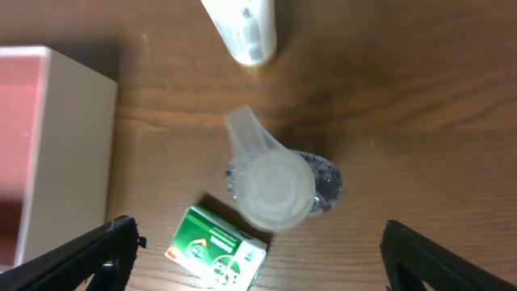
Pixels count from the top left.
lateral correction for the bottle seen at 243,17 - left
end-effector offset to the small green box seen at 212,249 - left: 4.2 cm, down: 12.3 cm, forward: 11.3 cm
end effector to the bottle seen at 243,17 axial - 14.1 cm
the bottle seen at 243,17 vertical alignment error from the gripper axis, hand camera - up: 7.6 cm
